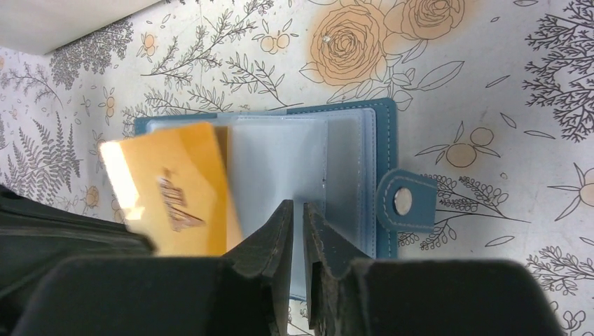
What is the distance that the fingertips are from the orange-yellow card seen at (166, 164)? Use a full sentence.

From the fingertips, the distance to the orange-yellow card comes to 6.9 centimetres.

What is the distance that the fingertips are from the blue card holder seen at (411, 218)? Use a full sentence.

From the fingertips, the distance to the blue card holder seen at (411, 218) comes to 5.3 centimetres.

